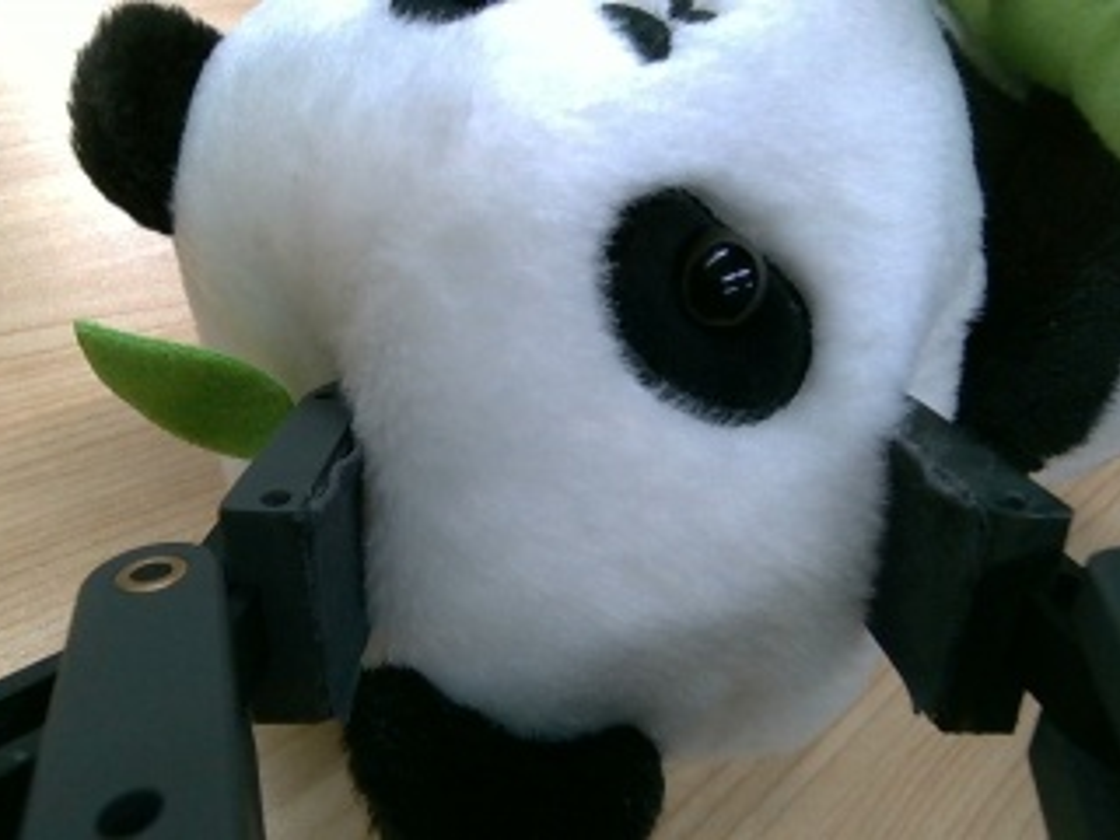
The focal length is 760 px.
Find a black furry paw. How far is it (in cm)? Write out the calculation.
Pixel: (456, 778)
Edges: (351, 754), (656, 754)
Size in the image = 656 - 351 = 305 px
Actual size ≈ 3.3 cm
Depth = focal length · actual size / size in the image = 760 · 3.3 / 305 = 8.2 cm
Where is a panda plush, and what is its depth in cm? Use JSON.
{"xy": [600, 225], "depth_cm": 7.1}
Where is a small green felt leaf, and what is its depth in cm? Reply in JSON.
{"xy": [208, 397], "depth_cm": 10.4}
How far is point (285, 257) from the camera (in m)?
0.088
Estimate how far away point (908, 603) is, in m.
0.076
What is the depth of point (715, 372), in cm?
7.4
